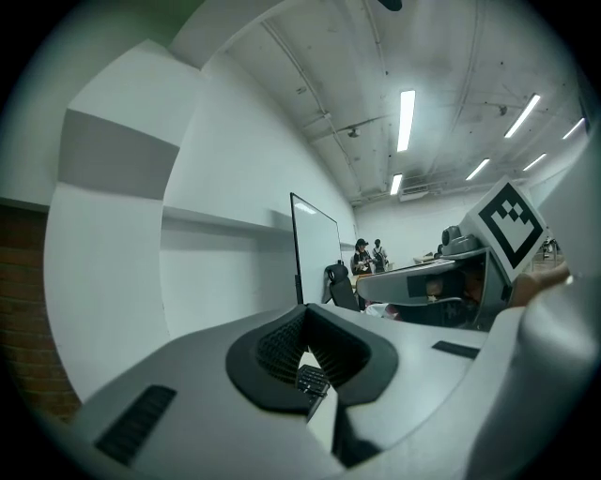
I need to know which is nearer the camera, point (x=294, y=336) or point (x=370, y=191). point (x=294, y=336)
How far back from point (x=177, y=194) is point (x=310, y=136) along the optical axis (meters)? 1.49
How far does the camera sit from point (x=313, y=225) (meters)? 1.22
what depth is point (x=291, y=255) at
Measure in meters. 1.35
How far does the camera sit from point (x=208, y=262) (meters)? 0.67
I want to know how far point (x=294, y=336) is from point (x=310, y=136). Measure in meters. 2.48
